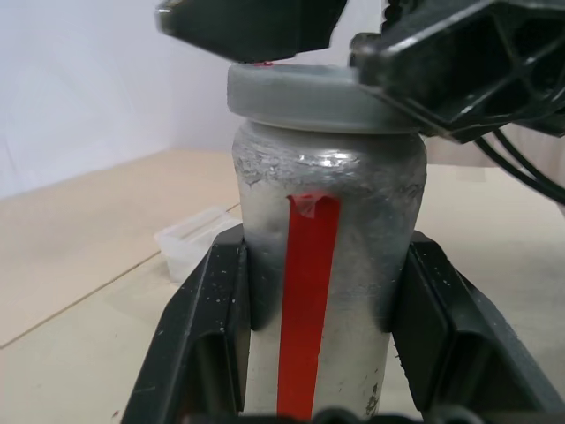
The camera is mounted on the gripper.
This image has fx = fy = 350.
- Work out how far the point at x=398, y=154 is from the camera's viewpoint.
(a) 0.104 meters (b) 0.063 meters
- (b)
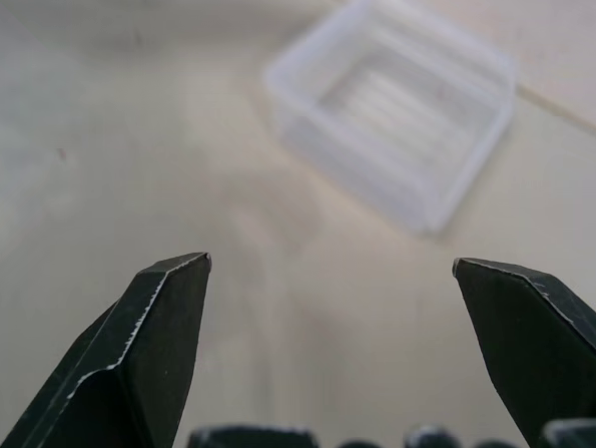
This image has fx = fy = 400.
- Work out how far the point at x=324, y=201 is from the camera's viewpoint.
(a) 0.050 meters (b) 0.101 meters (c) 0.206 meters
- (c)
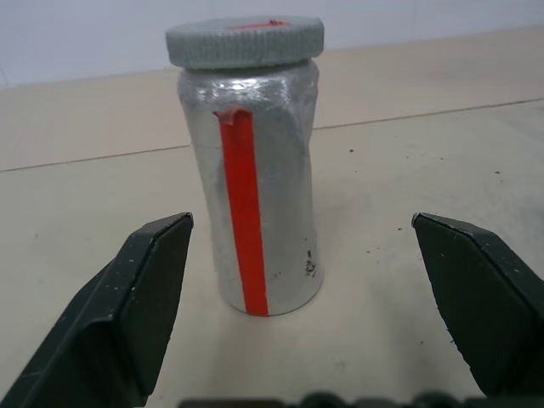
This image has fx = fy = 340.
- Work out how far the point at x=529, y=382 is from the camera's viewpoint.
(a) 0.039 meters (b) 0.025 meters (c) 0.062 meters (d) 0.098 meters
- (c)
